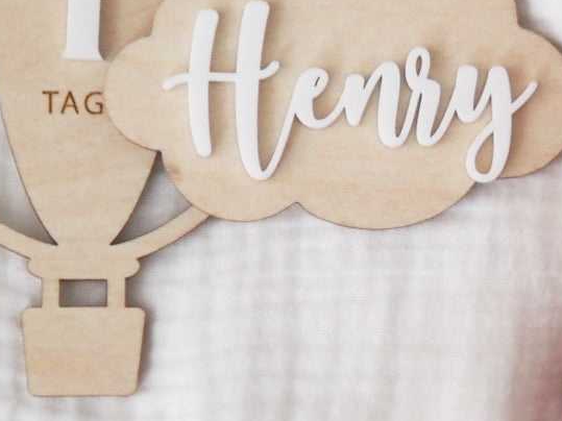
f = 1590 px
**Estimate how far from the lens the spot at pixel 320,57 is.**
Roughly 32.1 cm from the viewpoint.

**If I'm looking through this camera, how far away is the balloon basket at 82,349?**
About 31.6 cm.

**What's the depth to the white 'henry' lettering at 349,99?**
Somewhere near 31.9 cm.

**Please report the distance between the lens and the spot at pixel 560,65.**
Looks like 32.6 cm.

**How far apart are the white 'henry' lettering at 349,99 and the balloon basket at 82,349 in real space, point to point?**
The distance is about 7.2 cm.

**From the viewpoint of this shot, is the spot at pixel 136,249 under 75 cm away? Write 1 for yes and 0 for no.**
1

